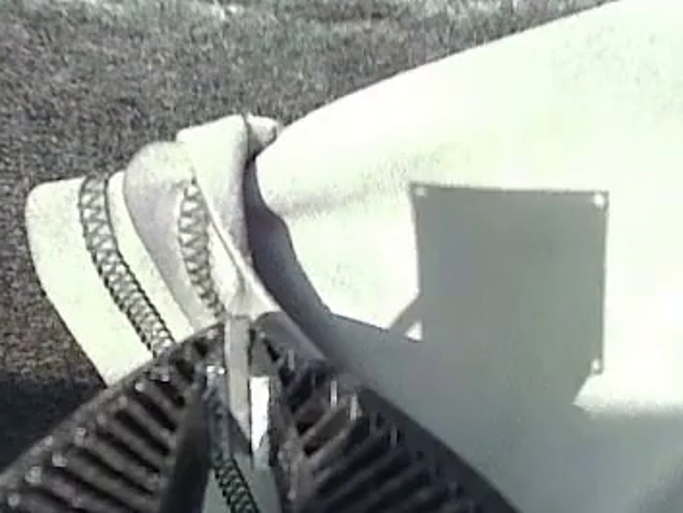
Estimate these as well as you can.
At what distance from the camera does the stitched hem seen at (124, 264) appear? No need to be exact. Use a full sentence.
Measured from the camera, the stitched hem seen at (124, 264) is 16 centimeters away.
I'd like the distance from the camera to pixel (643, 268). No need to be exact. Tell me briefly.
The camera's distance to pixel (643, 268) comes out to 18 centimeters.
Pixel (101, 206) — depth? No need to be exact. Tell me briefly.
The camera's distance to pixel (101, 206) comes out to 16 centimeters.
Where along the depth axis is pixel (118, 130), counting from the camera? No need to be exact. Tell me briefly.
The z-distance from the camera to pixel (118, 130) is 16 centimeters.
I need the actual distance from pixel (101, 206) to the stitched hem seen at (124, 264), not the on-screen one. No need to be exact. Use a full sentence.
Between pixel (101, 206) and the stitched hem seen at (124, 264), the distance is 1 centimeter.
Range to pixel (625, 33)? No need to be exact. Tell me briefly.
The range from the camera to pixel (625, 33) is 16 centimeters.
